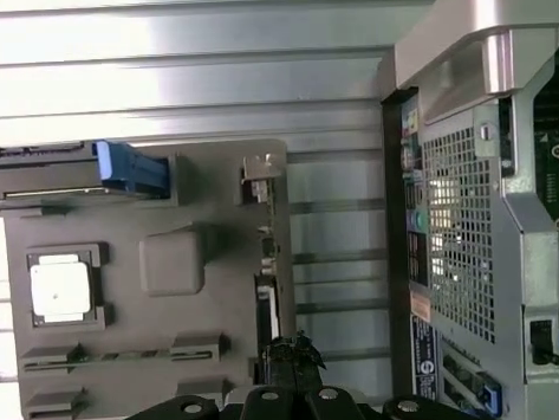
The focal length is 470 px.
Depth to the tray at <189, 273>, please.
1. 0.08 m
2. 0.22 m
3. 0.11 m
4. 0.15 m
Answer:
2
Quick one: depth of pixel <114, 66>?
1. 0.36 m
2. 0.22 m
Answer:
1
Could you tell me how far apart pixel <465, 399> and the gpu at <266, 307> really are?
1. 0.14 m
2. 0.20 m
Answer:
1
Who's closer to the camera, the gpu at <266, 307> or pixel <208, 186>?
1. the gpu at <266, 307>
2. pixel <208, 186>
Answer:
1
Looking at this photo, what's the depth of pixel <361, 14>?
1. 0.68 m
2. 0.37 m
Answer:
2
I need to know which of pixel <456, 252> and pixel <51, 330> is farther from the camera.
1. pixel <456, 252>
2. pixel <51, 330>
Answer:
2
